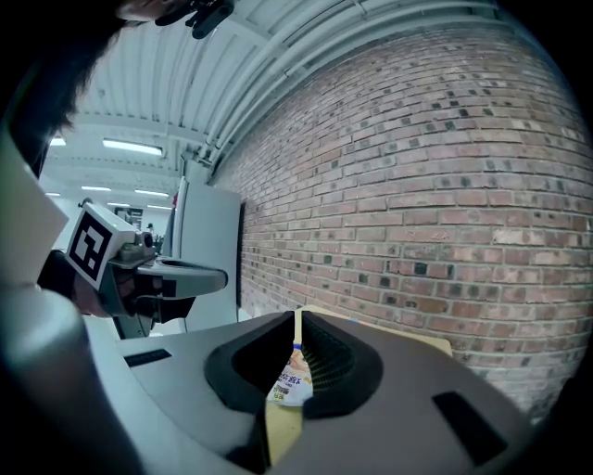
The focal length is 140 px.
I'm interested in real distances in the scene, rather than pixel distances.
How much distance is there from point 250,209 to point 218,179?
6.304 ft

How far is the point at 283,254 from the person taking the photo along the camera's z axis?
0.875 meters

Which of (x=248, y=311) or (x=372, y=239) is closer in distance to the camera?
(x=372, y=239)

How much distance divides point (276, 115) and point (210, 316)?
1.985 metres

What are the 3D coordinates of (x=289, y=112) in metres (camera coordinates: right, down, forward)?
(-0.058, -1.091, 0.926)

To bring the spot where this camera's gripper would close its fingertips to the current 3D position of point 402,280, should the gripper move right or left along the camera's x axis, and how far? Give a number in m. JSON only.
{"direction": "right", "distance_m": 0.379}

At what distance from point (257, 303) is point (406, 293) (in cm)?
104.3

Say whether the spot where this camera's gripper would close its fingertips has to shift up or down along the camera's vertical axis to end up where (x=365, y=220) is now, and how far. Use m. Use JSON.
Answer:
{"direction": "up", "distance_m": 0.142}

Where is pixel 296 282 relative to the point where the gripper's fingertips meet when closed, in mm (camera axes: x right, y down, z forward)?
(10, 175, 673)

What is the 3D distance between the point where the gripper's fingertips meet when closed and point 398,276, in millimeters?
493

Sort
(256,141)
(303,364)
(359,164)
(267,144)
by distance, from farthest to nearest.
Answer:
(256,141), (267,144), (359,164), (303,364)

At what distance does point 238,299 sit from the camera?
4.432 feet

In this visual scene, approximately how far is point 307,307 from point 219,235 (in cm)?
95.2

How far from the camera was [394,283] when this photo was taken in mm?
434

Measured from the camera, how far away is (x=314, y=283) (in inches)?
27.15

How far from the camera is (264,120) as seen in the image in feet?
4.093

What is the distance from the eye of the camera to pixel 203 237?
1.030 m

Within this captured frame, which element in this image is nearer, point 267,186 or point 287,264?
point 287,264

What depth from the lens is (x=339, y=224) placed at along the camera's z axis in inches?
23.94

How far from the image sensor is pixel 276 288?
0.909m

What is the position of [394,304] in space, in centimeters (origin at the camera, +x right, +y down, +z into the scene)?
(35.6, 22.6, 42.5)

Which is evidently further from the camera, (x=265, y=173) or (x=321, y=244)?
(x=265, y=173)

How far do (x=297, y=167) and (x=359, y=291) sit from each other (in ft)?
2.543

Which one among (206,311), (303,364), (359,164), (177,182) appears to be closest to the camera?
(303,364)

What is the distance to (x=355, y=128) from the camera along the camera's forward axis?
1.784 feet

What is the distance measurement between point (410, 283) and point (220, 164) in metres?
3.350

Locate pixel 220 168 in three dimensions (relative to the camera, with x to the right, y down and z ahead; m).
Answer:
(-1.509, -1.483, 2.408)
